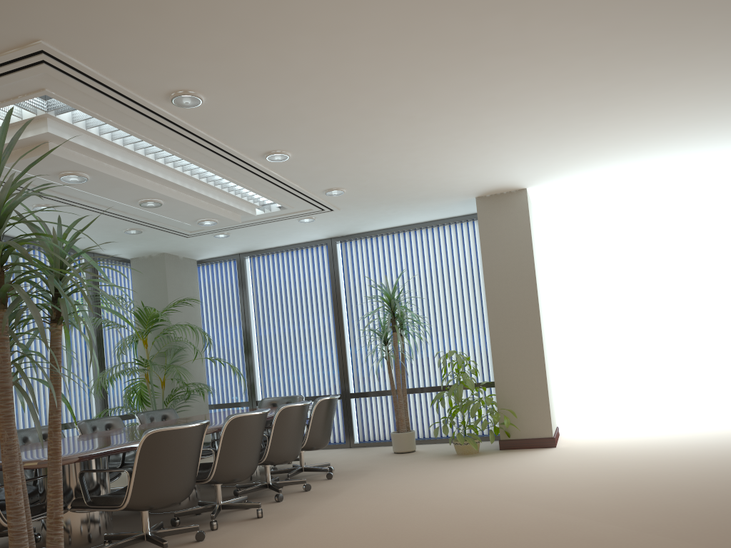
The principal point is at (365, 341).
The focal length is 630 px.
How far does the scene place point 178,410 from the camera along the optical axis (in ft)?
29.4

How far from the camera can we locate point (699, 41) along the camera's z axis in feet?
13.5

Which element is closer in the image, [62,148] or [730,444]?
[62,148]

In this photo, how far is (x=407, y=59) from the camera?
4007mm

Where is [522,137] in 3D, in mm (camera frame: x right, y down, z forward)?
(1411, -1826, 5644)

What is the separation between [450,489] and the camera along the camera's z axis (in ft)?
17.8

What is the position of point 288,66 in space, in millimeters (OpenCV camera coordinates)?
(-485, -1724, 3945)

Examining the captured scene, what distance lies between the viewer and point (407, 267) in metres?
8.90

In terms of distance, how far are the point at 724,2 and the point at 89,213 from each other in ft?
19.5

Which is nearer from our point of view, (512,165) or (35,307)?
(35,307)

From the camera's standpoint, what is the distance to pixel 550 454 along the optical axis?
6.77 meters

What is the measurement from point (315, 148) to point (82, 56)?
218 cm

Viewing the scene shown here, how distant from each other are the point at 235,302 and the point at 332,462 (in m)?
3.31

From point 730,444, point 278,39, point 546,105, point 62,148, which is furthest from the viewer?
point 730,444

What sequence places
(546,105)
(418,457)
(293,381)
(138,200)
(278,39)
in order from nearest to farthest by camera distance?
1. (278,39)
2. (546,105)
3. (138,200)
4. (418,457)
5. (293,381)

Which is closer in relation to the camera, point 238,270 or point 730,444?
point 730,444

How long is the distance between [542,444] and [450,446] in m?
1.33

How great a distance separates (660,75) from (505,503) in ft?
11.0

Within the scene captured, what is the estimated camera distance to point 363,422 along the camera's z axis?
9.07 meters

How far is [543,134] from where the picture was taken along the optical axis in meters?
5.62

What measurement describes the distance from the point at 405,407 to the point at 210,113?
4664mm

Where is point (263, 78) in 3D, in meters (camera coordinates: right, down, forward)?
(-0.66, -1.70, 4.08)

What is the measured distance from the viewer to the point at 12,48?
346cm
